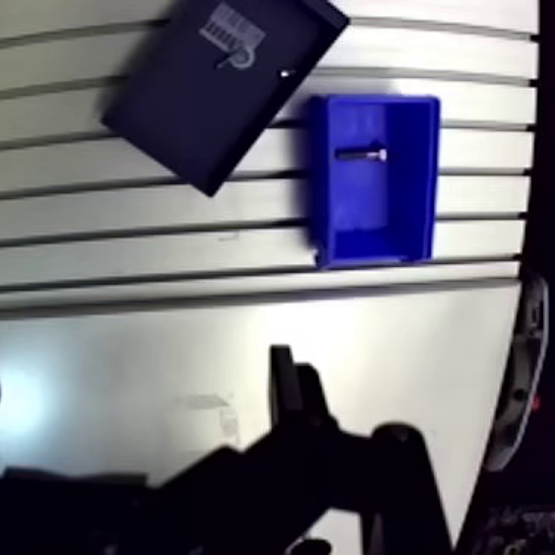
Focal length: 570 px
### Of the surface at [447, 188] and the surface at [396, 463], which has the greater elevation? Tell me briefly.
Of the surface at [447, 188] and the surface at [396, 463], the surface at [396, 463] is higher.

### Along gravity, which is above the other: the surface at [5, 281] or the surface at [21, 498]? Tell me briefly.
The one that's higher is the surface at [21, 498].

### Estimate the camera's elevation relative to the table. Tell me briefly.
The lens's height over the table is 0.535 m.

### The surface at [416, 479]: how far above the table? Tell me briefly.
The surface at [416, 479] is 0.455 m above the table.

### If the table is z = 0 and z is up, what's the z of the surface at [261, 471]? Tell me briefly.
The surface at [261, 471] is 0.454 m above the table.

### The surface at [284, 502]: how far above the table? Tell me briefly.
Relative to the table, the height of the surface at [284, 502] is 0.456 m.

